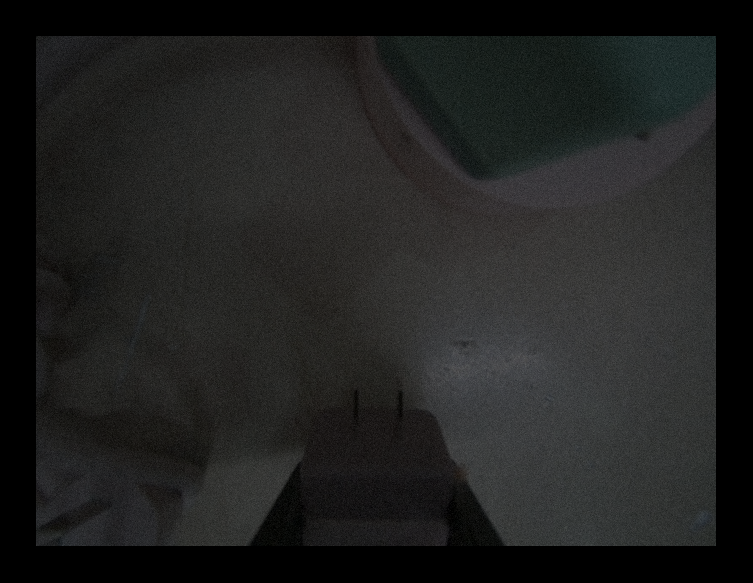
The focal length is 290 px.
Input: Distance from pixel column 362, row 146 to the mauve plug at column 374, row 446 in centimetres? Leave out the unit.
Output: 8.7
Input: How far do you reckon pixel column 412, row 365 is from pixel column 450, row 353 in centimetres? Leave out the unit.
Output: 1.5
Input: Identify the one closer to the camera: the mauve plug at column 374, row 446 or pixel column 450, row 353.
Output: mauve plug at column 374, row 446
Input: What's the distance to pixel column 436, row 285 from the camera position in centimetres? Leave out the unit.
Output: 10.5
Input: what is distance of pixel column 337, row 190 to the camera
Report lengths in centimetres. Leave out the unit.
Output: 9.7
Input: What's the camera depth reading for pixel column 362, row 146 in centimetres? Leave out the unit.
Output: 9.5
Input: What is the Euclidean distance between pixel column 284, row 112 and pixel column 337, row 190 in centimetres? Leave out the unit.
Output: 2.8
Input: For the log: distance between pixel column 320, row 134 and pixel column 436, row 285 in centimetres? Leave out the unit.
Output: 6.3
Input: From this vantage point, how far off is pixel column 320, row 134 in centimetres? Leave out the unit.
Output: 9.3
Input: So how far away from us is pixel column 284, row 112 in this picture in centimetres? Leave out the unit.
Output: 9.2
